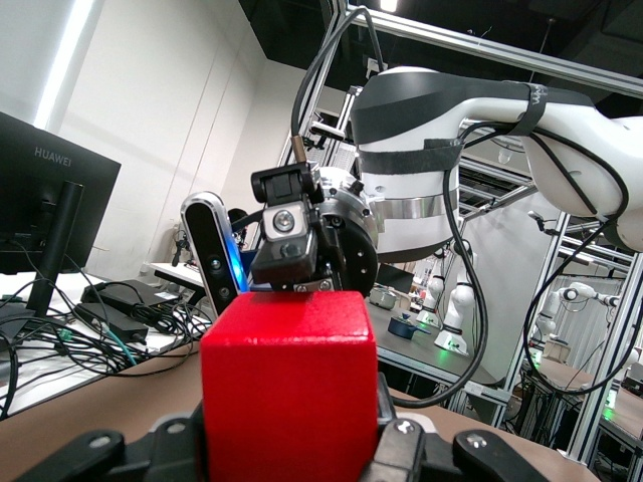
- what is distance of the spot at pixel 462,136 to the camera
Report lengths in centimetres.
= 38.6
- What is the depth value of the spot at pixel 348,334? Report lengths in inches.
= 4.3
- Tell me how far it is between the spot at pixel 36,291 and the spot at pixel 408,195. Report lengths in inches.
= 32.8
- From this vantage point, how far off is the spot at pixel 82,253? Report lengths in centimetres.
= 104.5
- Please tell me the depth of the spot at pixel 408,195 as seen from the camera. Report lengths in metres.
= 0.384
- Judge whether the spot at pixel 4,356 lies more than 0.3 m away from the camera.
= Yes
